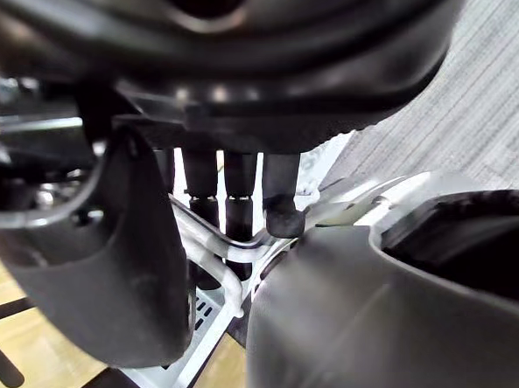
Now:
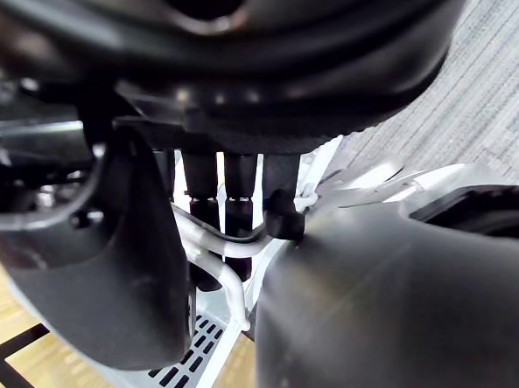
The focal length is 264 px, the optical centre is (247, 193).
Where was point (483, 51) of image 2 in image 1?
[484, 72]
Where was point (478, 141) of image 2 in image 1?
[479, 158]
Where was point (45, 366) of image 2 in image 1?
[28, 337]
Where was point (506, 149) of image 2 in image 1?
[507, 167]
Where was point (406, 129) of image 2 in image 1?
[409, 142]
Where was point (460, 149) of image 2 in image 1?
[462, 165]
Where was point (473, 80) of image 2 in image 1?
[474, 99]
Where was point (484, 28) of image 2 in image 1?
[485, 51]
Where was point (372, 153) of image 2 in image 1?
[374, 164]
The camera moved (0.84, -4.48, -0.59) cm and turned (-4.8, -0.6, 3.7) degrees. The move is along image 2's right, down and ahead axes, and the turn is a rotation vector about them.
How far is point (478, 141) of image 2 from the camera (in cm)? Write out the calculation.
In image 1: (479, 158)
Lens distortion: small
Corrected for the turn = (479, 158) rotated by (4.8, 0.6, -3.7) degrees = (484, 119)
Parallax in y = 119 − 141 = -22 px
Pixels from centre = 119 − 193 = -74 px
Depth = (focal length × move down − pixels from centre × move ahead) / parallax = (264 × (-4.48) − (-74) × (-0.59)) / (-22) = (-1182.72 − 43.66) / (-22) = -1226.38 / (-22) = 55.7 cm
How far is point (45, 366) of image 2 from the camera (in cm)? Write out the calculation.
In image 1: (28, 337)
Lens distortion: small
Corrected for the turn = (28, 337) rotated by (4.8, 0.6, -3.7) degrees = (50, 321)
Parallax in y = 321 − 366 = -45 px
Pixels from centre = 321 − 193 = 128 px
Depth = (focal length × move down − pixels from centre × move ahead) / parallax = (264 × (-4.48) − 128 × (-0.59)) / (-45) = (-1182.72 − (-75.52)) / (-45) = -1107.2 / (-45) = 24.6 cm
